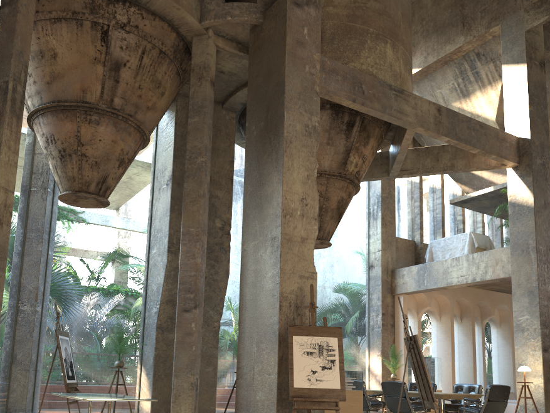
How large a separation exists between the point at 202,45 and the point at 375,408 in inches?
283

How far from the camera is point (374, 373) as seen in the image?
48.9 ft

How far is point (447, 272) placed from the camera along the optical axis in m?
14.1

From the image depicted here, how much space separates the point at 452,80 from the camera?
15756mm

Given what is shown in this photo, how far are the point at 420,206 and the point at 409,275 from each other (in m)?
2.64

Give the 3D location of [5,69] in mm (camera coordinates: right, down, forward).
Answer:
(-3535, -1777, 7444)

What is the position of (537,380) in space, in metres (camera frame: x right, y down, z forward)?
(5.37, 3.54, 11.04)

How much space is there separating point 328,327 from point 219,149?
5.60 m

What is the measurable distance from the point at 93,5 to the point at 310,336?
575 centimetres

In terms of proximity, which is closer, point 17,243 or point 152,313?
point 152,313

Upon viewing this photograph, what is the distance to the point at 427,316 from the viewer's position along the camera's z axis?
194 ft

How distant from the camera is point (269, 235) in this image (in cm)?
772

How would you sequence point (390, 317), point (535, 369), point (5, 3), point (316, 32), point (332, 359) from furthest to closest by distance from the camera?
point (390, 317)
point (535, 369)
point (316, 32)
point (5, 3)
point (332, 359)

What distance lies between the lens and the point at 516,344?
1162 cm

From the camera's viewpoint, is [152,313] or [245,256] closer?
[245,256]

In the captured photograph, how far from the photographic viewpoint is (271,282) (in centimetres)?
746

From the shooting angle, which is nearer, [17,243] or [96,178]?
[96,178]

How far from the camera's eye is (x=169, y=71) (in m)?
9.51

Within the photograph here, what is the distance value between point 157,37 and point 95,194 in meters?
2.66

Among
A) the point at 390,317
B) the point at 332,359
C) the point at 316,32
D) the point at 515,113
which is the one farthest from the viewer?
the point at 390,317

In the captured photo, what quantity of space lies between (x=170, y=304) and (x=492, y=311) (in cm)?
1141

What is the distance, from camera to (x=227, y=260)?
11.0m

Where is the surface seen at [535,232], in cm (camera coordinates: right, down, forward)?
(553, 57, 1190)
